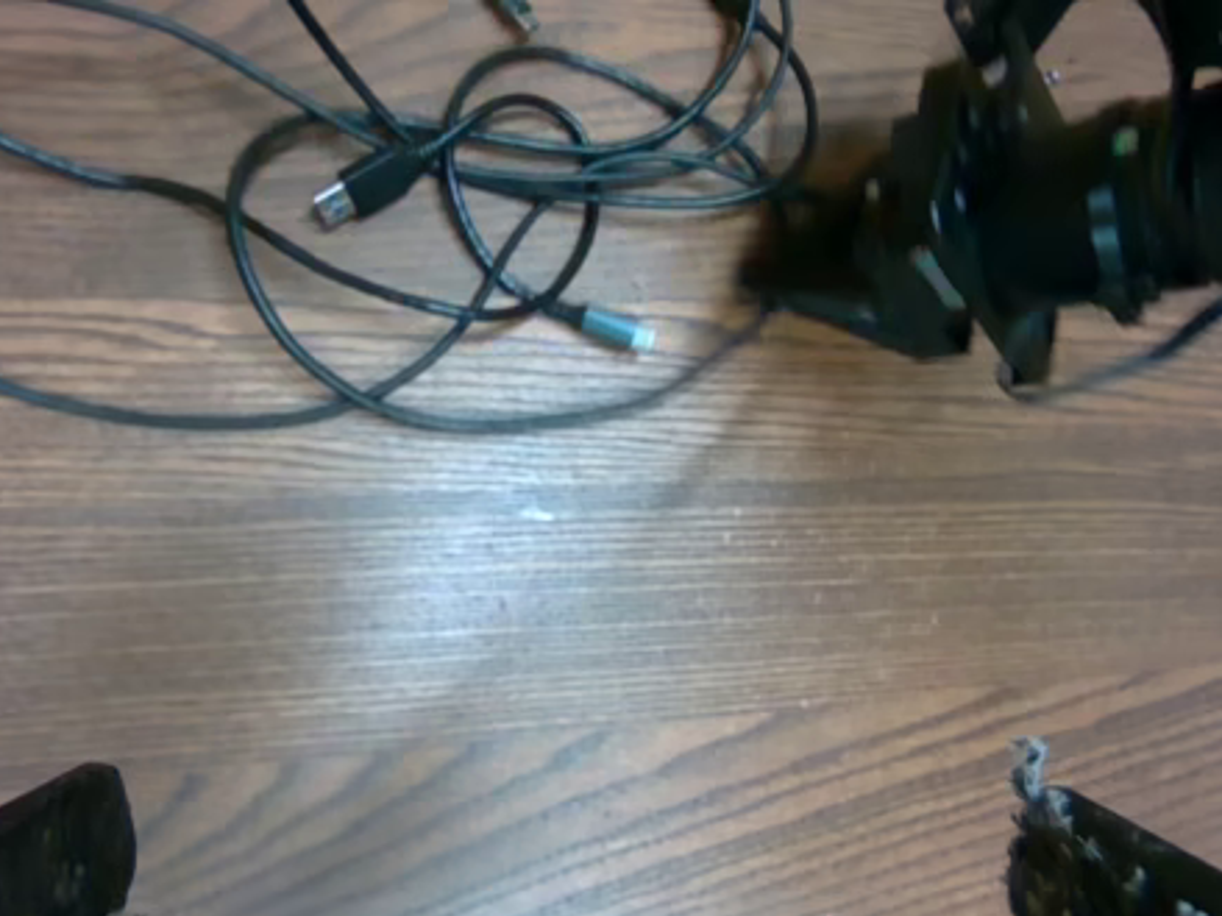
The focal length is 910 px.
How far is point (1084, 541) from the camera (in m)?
0.399
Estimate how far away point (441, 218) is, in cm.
34.2
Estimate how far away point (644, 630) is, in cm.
34.5
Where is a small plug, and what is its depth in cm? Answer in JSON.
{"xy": [379, 176], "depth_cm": 33.4}
